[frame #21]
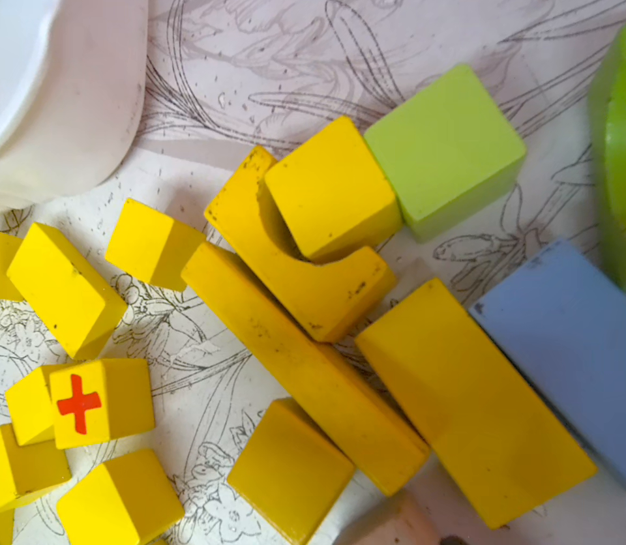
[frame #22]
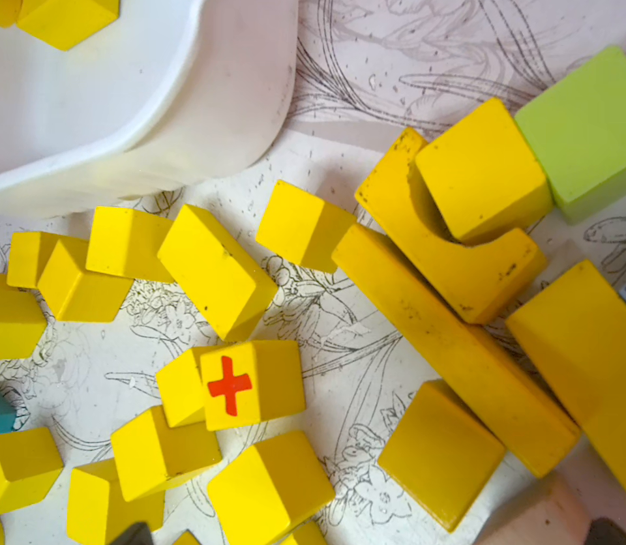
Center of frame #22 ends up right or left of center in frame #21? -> left
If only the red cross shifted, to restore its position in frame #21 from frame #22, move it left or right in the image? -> left
